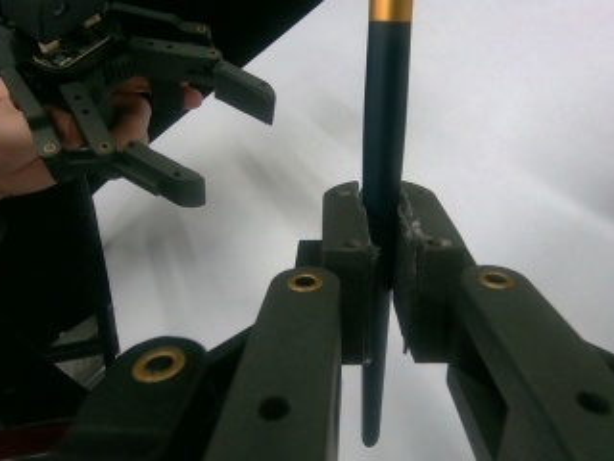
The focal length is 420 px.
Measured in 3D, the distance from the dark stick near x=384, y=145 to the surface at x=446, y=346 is five centimetres.
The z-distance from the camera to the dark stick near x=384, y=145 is nine centimetres.
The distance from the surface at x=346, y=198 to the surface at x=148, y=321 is twenty-four centimetres.
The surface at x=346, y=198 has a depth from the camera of ten centimetres.
